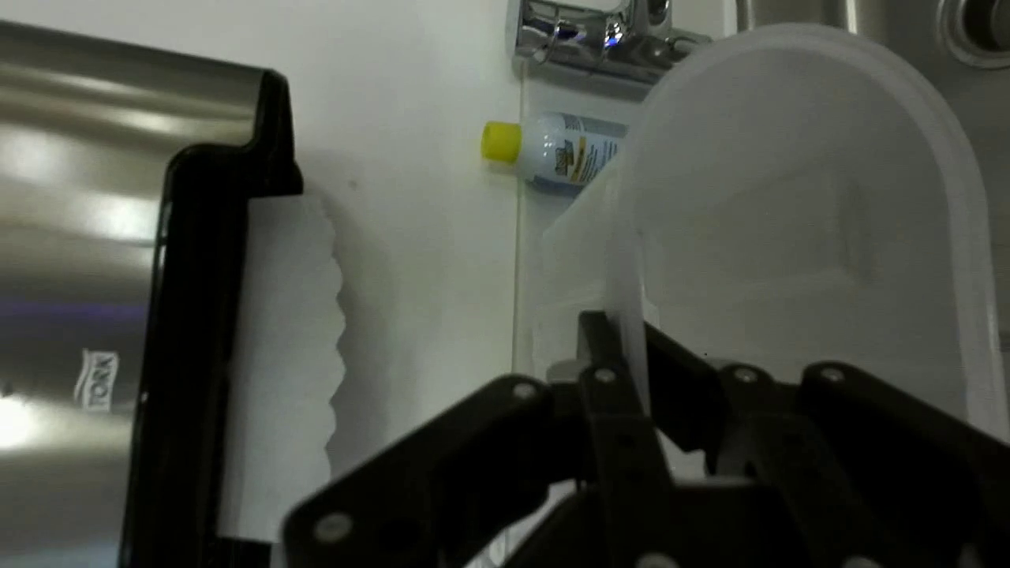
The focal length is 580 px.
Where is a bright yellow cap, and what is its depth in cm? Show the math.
Pixel: (501, 141)
Opposite edges: (498, 163), (503, 122)
Size in the image = sqrt((503 - 498)^2 + (163 - 122)^2) = 41 px
Real size: about 3.4 cm
Distance from the camera = focal length * real size / size in the image = 580 * 3.4 / 41 = 48.1 cm
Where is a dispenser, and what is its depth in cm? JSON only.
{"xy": [71, 275], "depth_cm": 23.1}
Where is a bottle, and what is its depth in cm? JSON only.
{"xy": [573, 149], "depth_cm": 48.2}
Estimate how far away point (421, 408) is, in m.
0.480
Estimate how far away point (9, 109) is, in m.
0.233
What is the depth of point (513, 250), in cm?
51.7
